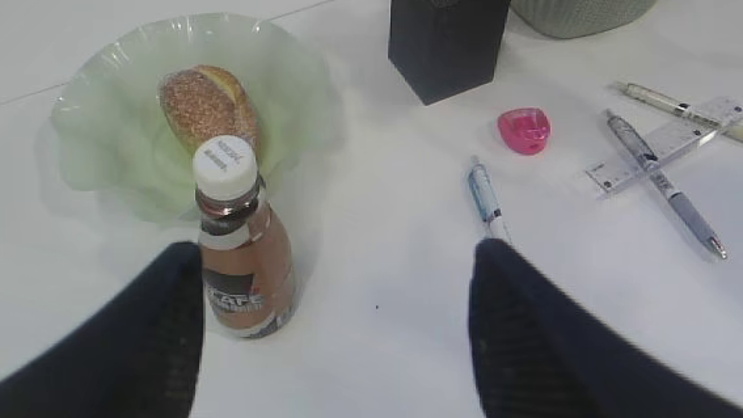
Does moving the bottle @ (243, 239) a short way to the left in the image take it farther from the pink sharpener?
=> Yes
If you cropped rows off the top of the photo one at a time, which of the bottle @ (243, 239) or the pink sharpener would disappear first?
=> The pink sharpener
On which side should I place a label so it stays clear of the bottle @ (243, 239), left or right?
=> Right
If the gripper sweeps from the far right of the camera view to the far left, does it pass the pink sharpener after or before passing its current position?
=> Before
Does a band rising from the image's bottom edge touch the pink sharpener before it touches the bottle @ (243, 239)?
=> No
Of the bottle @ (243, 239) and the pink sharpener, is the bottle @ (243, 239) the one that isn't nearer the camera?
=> No
